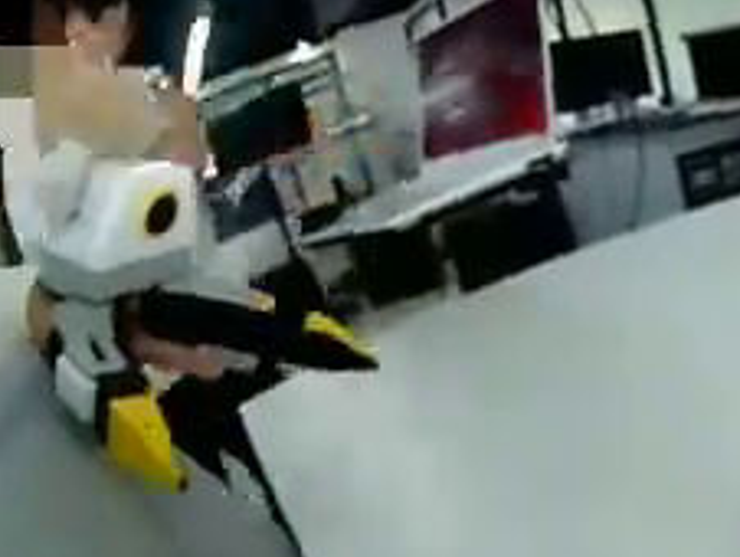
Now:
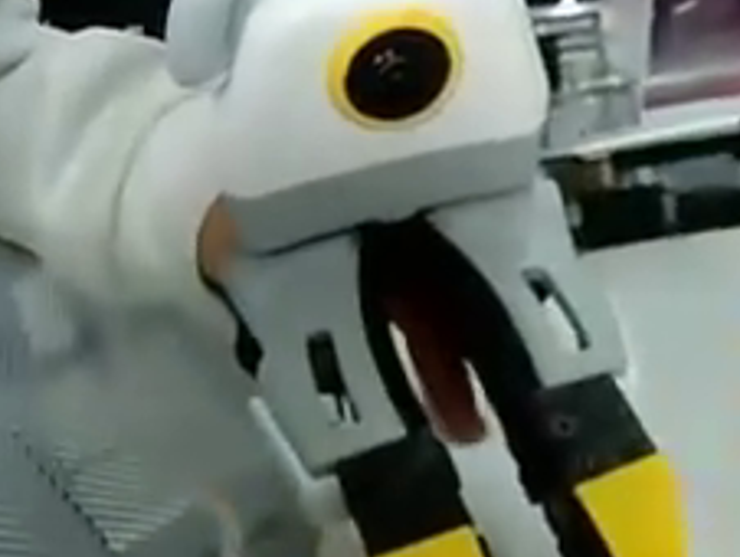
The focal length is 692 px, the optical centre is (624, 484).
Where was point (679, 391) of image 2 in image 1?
[567, 432]
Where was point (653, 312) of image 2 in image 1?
[509, 365]
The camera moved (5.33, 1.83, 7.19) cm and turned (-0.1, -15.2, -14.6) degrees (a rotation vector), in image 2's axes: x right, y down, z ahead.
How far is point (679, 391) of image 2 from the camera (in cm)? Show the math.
Match in image 1: (567, 432)
Lens distortion: small
Without the rotation = (567, 432) rotated by (0.1, 15.2, 14.6) degrees = (766, 441)
Parallax in x = 766 - 679 = 87 px
Pixels from centre = 766 - 624 = 142 px
Depth = (focal length · move right - pixels from centre · move ahead) / parallax = (692 · 5.33 - 142 · 7.19) / 87 = (3688.36 - 1020.98) / 87 = 2667.38 / 87 = 30.7 cm
